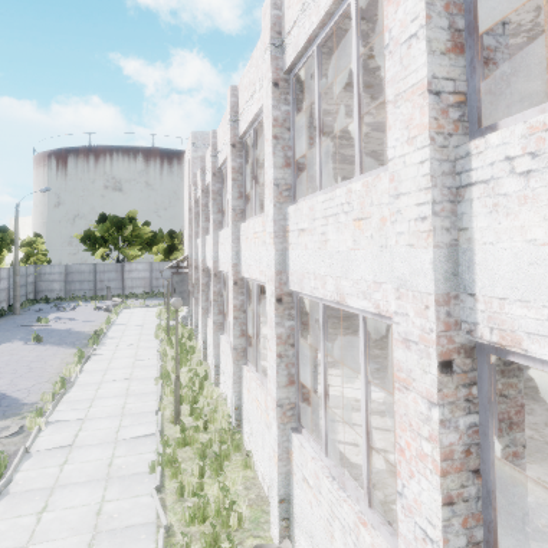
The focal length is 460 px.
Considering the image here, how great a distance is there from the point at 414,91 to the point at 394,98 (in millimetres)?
297

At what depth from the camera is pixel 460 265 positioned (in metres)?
3.04

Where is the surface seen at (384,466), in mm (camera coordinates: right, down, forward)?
(1825, 3059, 7654)

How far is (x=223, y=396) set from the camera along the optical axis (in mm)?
15461

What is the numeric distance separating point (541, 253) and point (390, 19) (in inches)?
87.4

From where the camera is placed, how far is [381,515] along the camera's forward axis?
5.06m

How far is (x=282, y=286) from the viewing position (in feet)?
24.4

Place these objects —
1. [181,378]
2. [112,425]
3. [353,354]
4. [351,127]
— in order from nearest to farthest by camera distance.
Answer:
[351,127] < [112,425] < [353,354] < [181,378]

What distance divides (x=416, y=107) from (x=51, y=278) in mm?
54346

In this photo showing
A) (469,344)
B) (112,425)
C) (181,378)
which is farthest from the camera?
(181,378)

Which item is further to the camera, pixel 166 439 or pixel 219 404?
pixel 219 404

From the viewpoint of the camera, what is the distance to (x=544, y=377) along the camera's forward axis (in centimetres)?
1208

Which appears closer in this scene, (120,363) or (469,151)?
(469,151)

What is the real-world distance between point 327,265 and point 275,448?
11.8 feet

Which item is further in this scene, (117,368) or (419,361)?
(117,368)

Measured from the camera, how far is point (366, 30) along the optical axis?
6338mm

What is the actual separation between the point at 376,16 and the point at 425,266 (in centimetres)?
450

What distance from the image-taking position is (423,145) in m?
3.04

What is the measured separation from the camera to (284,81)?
7.28 metres

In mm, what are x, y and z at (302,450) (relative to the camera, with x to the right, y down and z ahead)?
(452, 2495, 6888)

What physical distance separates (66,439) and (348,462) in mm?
8039

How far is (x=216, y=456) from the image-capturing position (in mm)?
10240

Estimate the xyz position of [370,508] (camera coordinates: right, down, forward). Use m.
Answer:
(1.04, 2.42, 5.02)
